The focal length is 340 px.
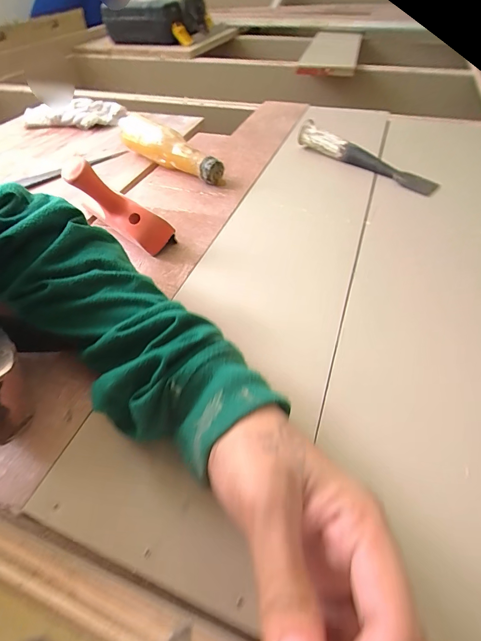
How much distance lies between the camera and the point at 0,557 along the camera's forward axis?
0.496 ft

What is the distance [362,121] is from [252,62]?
580 mm

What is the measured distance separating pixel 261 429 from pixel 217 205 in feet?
1.067

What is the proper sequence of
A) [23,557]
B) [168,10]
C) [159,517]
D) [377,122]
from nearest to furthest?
[23,557] < [159,517] < [377,122] < [168,10]

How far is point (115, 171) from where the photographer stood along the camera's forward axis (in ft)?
1.733

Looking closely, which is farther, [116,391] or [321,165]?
[321,165]

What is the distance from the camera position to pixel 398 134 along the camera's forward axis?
0.612 m

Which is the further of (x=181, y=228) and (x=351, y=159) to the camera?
(x=351, y=159)

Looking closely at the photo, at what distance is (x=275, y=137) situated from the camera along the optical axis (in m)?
0.552

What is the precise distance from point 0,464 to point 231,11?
1.699 m

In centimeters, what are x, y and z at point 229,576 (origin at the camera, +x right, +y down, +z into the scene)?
(-0.5, 12.9, 16.9)

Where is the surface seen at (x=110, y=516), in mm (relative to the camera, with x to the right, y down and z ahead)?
(-74, 112, 190)

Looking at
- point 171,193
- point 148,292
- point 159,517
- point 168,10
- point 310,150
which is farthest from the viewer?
point 168,10

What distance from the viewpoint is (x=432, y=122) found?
579 millimetres

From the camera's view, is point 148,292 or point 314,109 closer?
point 148,292

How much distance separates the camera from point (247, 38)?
131.1cm

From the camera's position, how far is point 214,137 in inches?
22.43

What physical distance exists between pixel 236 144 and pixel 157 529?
0.532 m

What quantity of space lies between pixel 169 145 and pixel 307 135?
20.0cm

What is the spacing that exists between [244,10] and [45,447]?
1.781 m

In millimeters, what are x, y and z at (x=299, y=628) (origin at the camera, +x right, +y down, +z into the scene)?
(18, 94, 103)

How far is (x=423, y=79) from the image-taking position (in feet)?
2.882

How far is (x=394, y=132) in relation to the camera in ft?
2.005
